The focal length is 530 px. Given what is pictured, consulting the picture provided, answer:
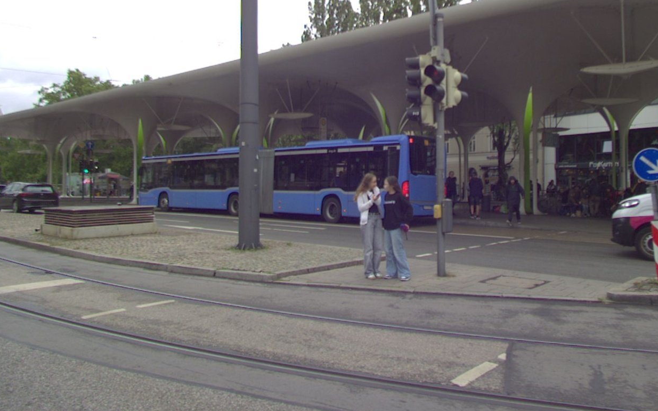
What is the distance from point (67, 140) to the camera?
161ft

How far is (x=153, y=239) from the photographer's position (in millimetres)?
13427

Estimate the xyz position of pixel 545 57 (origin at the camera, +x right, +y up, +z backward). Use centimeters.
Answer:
(915, 607, -2163)

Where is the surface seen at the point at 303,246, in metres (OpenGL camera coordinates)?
(-0.54, -0.85, -11.58)

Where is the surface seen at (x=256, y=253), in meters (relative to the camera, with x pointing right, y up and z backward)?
(-1.38, -0.89, -10.32)

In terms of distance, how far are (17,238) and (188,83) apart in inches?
514

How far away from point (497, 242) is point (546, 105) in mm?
13699

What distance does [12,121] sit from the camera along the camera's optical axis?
40684mm

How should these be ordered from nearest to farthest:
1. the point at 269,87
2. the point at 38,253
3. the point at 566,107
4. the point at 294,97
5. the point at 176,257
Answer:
the point at 176,257, the point at 38,253, the point at 269,87, the point at 294,97, the point at 566,107

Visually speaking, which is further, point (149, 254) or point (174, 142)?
point (174, 142)

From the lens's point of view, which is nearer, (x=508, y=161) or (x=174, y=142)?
(x=174, y=142)

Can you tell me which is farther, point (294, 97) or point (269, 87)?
point (294, 97)

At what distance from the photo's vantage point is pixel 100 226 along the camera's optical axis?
1329 cm

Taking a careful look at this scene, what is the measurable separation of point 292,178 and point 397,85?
673cm

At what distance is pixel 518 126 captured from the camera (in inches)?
993

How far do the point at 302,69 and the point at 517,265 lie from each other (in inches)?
571

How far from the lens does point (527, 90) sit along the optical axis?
23758 mm

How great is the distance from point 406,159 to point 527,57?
8.90 meters

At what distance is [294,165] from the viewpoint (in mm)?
22148

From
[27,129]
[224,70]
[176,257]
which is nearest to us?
[176,257]

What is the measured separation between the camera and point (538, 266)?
9.42 metres

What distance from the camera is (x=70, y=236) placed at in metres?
12.8

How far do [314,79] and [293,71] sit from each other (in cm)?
208
